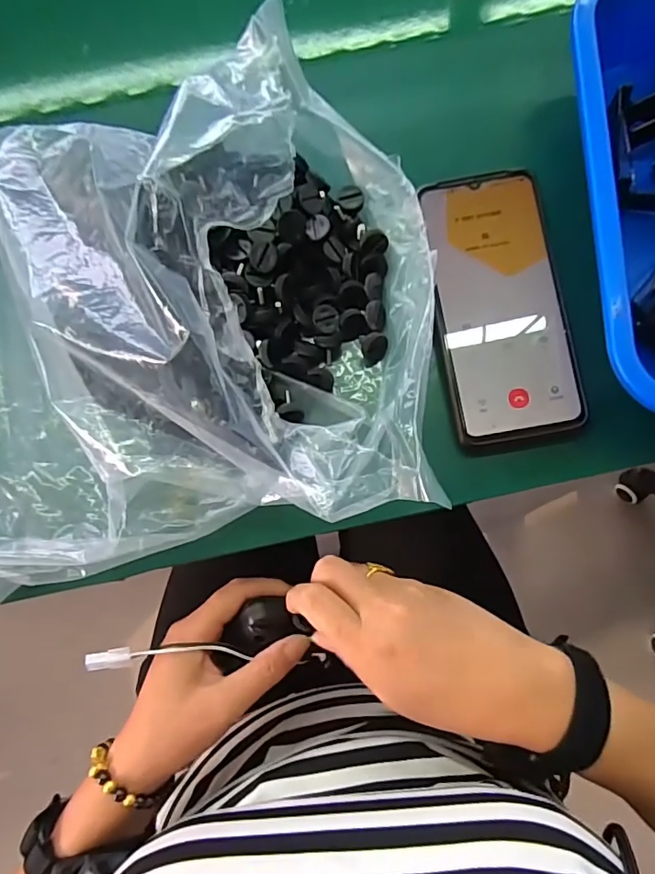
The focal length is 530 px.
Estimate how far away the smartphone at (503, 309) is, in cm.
30.9
